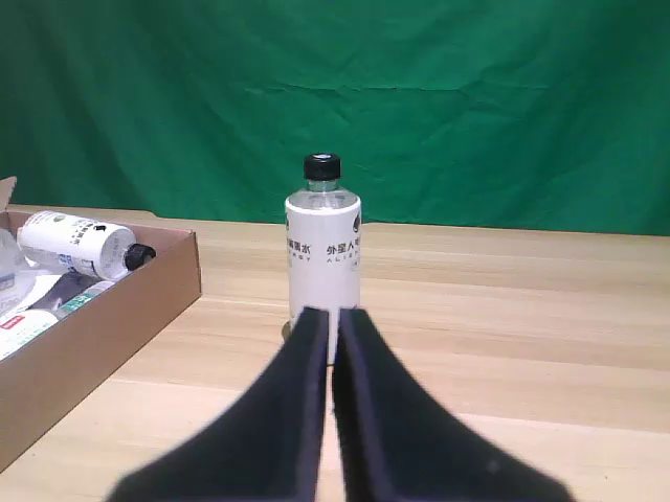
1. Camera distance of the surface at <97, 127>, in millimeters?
1054 mm
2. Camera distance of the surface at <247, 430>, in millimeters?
70 mm
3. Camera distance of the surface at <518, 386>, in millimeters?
441 mm
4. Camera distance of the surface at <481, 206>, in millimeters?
974 mm
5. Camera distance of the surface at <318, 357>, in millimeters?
94 mm
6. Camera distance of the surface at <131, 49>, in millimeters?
980 mm
